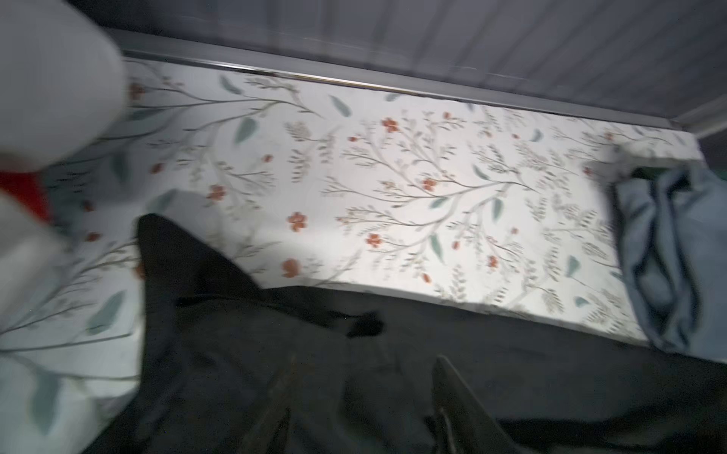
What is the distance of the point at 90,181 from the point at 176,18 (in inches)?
6.65

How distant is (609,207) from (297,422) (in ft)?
1.49

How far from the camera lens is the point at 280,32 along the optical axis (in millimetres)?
272

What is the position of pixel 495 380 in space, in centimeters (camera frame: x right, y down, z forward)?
(12.6, 13.7, 24.3)

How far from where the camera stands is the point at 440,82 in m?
0.35

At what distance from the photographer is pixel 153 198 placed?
0.674ft

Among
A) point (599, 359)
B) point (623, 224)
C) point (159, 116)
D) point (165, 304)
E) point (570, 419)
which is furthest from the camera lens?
point (623, 224)

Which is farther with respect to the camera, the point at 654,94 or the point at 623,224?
the point at 654,94

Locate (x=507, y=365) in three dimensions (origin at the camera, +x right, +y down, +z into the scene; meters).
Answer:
(0.141, 0.126, 0.249)

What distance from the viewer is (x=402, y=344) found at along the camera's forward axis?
22.6cm

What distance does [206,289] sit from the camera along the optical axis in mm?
177

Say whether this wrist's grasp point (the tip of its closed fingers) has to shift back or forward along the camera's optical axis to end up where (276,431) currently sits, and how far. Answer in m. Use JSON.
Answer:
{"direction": "back", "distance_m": 0.022}

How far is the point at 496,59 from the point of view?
0.33 m

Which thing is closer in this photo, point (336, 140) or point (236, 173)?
point (236, 173)

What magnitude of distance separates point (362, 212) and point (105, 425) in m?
0.23

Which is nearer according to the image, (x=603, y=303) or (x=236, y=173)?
(x=236, y=173)

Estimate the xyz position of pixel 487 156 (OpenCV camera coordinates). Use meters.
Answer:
(0.152, -0.082, 0.315)

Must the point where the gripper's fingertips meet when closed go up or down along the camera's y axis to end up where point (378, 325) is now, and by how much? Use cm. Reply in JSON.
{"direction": "down", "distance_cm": 2.9}

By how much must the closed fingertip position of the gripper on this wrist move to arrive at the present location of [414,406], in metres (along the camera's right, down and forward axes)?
(0.042, 0.088, 0.117)

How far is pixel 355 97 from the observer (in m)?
0.28

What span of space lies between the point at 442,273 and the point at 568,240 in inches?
7.37

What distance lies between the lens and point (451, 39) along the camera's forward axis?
0.971 feet

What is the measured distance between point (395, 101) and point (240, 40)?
18.0 centimetres

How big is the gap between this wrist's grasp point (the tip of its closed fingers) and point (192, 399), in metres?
0.14

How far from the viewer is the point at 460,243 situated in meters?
0.28

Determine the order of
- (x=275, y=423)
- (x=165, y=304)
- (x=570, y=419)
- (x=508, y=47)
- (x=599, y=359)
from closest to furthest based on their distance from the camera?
(x=275, y=423) → (x=165, y=304) → (x=570, y=419) → (x=599, y=359) → (x=508, y=47)

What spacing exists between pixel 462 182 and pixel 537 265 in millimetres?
126
